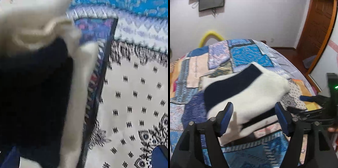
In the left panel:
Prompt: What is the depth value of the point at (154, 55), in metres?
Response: 0.25 metres

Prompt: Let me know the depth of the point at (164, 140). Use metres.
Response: 0.20 metres

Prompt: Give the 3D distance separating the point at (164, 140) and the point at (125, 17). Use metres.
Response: 0.22 metres

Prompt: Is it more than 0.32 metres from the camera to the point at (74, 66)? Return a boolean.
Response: false

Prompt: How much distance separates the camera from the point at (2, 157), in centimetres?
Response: 9 centimetres

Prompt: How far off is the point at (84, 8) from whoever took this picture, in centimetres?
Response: 34 centimetres

